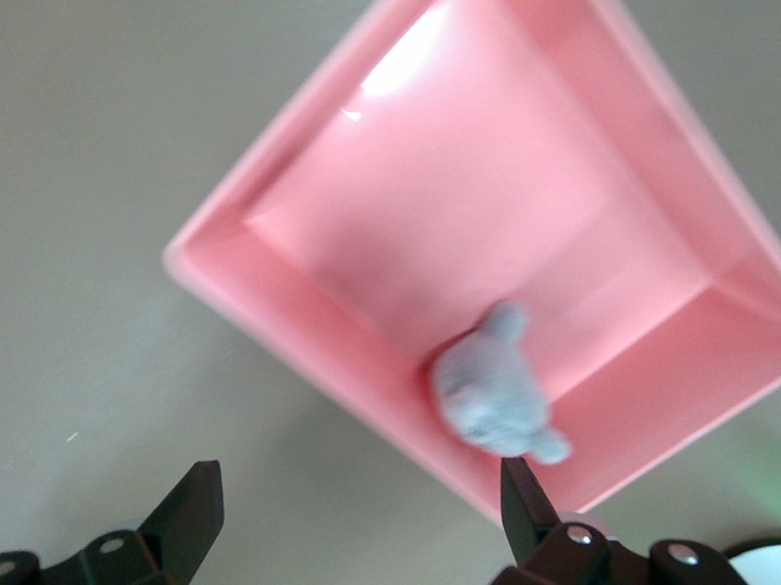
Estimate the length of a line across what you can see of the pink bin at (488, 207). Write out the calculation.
Real span ≈ 30.2 cm
Opposite edges: (376, 430), (673, 80)
Apparent span = √((673 − 376)² + (430 − 80)²) = 459 px
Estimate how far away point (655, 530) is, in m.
0.490
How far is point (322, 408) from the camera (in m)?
0.415
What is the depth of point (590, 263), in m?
0.366
